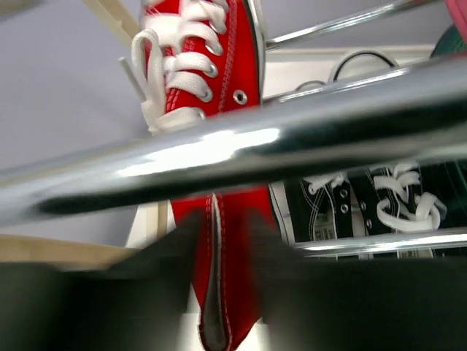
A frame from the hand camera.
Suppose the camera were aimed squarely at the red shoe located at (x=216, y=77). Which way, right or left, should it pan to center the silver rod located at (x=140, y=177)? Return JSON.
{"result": "left"}

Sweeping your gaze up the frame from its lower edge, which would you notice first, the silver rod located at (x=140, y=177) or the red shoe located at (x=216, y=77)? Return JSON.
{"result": "the silver rod"}

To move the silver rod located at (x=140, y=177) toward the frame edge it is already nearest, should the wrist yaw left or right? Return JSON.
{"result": "right"}

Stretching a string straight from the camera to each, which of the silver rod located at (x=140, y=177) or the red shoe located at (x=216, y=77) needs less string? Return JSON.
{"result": "the silver rod"}

